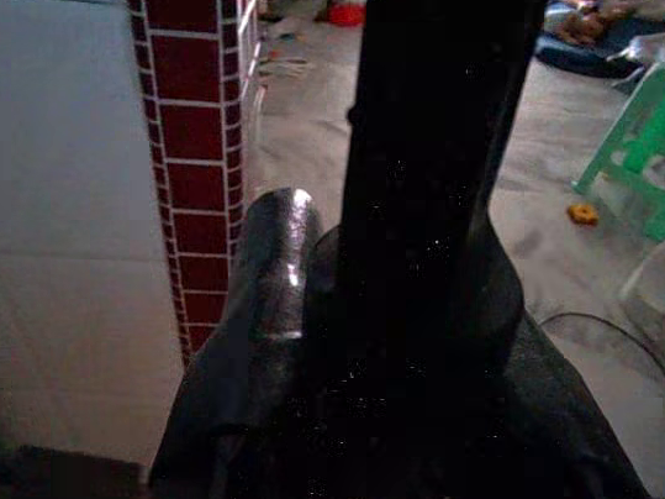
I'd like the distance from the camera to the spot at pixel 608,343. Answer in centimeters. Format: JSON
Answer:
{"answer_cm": 109.7}
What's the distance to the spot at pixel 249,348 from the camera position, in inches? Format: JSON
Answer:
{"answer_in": 2.4}
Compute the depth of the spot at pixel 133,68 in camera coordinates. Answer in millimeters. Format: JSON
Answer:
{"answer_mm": 349}
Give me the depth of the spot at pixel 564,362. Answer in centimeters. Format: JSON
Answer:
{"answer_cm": 6.5}
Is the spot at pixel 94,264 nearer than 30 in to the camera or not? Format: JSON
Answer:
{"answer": true}
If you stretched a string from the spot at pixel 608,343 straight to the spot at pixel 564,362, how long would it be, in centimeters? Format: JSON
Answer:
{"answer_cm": 119.4}
